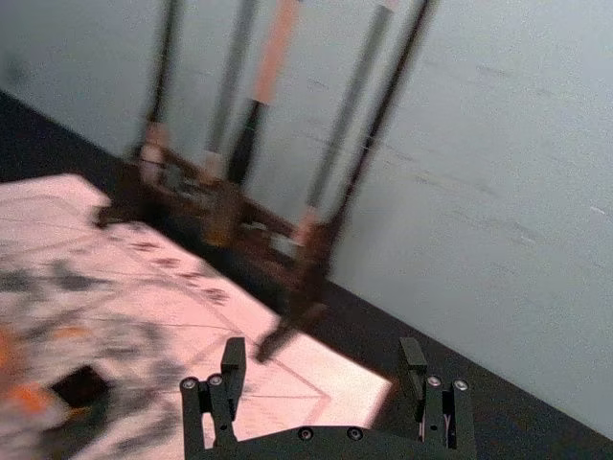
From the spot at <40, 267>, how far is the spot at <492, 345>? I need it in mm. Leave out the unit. 467
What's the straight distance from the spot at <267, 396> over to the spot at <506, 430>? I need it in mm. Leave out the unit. 226
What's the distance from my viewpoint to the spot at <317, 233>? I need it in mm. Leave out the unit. 324
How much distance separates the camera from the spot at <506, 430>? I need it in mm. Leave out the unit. 344
